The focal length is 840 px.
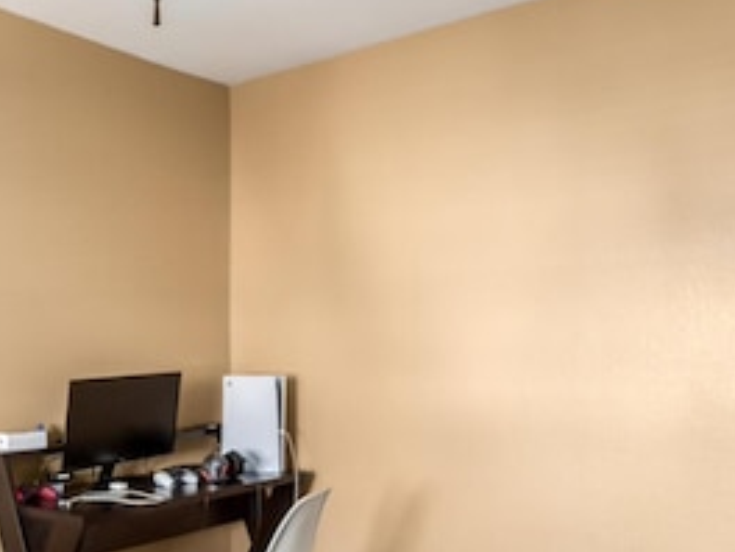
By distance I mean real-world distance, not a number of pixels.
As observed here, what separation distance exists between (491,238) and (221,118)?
142 centimetres

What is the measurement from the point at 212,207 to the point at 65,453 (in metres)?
1.42

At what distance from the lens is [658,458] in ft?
9.16

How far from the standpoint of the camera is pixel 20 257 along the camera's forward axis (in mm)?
2845

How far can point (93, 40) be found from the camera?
10.4 ft

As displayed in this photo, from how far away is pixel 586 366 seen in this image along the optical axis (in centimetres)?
294

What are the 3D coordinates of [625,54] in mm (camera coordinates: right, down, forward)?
(810, -706, 2959)

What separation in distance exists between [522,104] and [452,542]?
1598 millimetres

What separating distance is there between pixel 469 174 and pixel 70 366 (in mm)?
1638

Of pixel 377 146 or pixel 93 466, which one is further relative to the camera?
pixel 377 146

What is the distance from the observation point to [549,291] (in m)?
3.03

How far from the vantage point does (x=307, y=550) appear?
256cm

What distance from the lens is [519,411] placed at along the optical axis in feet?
9.98

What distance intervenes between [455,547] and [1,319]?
1.84 m

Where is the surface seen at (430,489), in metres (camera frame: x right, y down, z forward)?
(0.22, 0.81, 3.20)

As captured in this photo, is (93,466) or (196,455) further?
(196,455)

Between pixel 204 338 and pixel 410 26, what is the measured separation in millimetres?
1520

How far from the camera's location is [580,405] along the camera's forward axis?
293 cm

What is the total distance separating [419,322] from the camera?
3.28m

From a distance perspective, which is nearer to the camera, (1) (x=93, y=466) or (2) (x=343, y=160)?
(1) (x=93, y=466)

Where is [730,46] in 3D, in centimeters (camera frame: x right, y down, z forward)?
(106, -68, 279)
